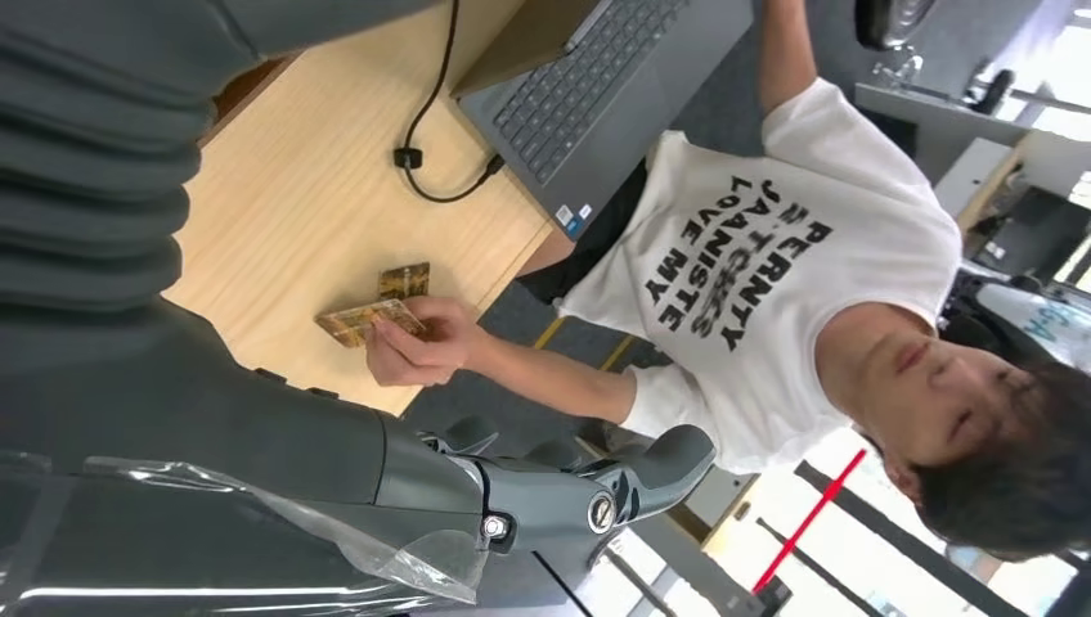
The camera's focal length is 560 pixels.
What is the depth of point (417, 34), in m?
0.422
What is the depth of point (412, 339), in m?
0.499
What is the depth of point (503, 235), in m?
0.590
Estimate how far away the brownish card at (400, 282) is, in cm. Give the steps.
Physical span ≈ 4.8 cm
Endpoints: (379, 287), (428, 278)
Span in pixels = sqrt((428 - 379)^2 + (287 - 278)^2) = 50 px
Depth = focal length * physical span / span in pixels = 560 * 4.8 / 50 = 53.8 cm
